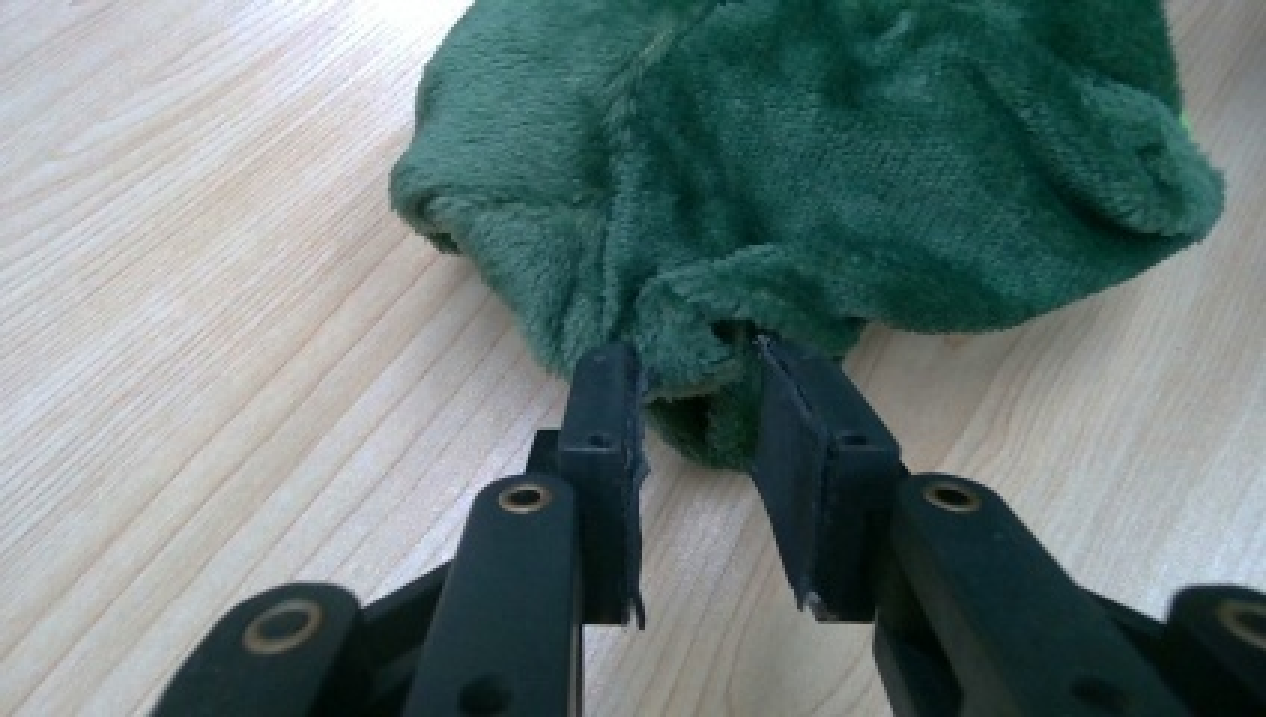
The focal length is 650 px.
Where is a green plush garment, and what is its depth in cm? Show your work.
Pixel: (709, 171)
Edges: (425, 234), (1201, 234)
Apparent span = 1201 - 425 = 776 px
Actual span ~ 14.2 cm
Depth = focal length * actual span / apparent span = 650 * 14.2 / 776 = 11.9 cm
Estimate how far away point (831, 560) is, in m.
0.077
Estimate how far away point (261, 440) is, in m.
0.149
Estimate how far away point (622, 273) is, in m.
0.106
